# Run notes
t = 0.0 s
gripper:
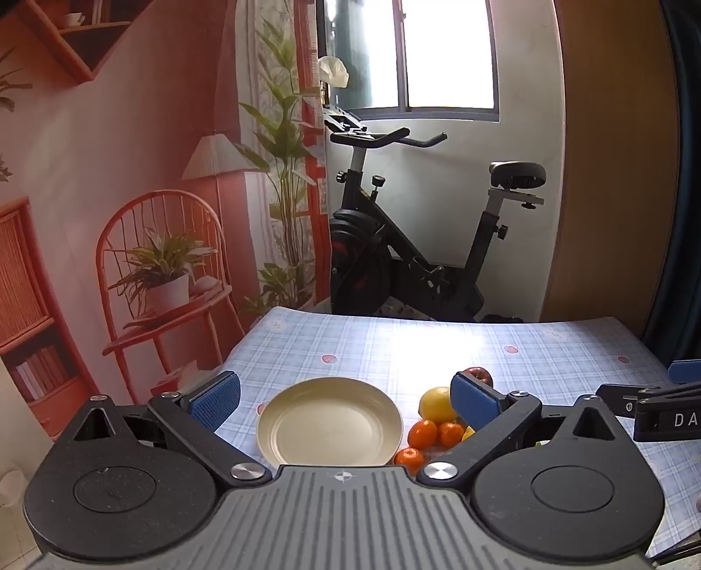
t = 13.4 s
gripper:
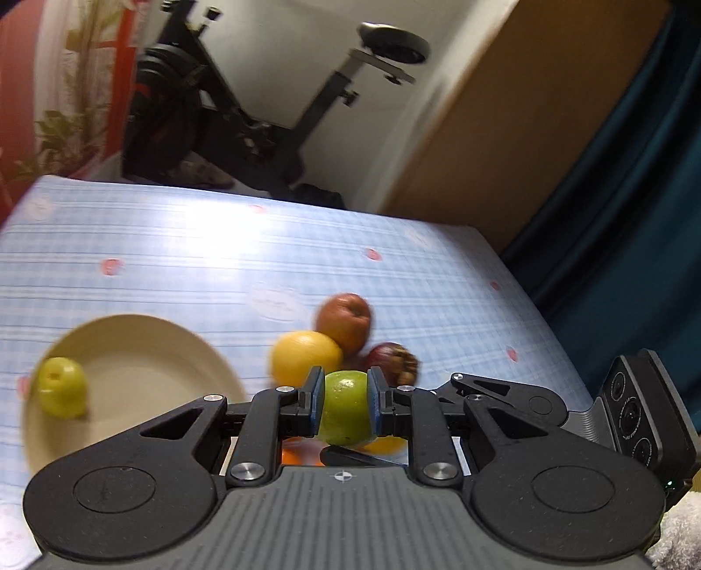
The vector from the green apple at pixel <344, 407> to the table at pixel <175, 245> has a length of 30 cm.
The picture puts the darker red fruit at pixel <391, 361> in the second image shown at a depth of 30 cm.
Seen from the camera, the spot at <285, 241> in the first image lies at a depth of 116 cm.
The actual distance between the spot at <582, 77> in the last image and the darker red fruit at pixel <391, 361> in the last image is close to 70 cm.
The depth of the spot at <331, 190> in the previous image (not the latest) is 147 cm.
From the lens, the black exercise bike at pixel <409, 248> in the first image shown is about 127 cm away.
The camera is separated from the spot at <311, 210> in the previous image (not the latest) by 123 cm.
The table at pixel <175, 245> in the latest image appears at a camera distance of 35 cm.
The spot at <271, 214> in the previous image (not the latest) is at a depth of 108 cm.
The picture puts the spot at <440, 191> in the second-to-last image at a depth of 140 cm.
